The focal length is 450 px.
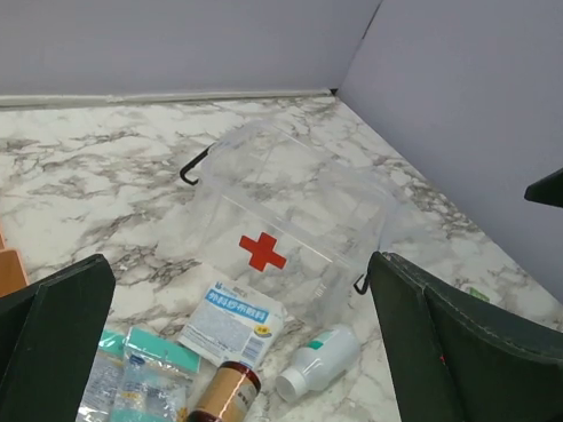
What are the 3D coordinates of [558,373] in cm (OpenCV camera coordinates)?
(3.6, 2.1, 6.0)

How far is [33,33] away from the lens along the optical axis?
23.35 inches

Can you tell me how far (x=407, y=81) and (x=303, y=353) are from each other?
0.689m

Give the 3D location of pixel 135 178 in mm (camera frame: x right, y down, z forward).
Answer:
(-199, -44, 601)

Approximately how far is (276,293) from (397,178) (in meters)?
0.437

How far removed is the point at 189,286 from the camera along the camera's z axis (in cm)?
50.9

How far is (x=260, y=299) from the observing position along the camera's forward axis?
1.689 ft

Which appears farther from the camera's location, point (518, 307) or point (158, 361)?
point (518, 307)

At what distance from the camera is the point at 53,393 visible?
0.104m

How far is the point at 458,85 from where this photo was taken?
869mm

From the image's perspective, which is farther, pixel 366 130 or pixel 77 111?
pixel 366 130

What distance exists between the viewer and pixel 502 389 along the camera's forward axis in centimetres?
7.3

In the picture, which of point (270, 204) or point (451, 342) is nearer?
point (451, 342)

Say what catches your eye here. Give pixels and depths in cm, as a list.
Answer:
- amber bottle [219, 401]: 38.2 cm
- gauze packet [232, 319]: 48.2 cm
- white bottle [318, 361]: 45.4 cm

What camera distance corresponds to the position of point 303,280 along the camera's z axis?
497 millimetres

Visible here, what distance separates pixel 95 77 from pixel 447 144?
2.180ft

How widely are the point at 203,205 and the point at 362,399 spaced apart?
0.273 metres

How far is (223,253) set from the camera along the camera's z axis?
1.718 ft
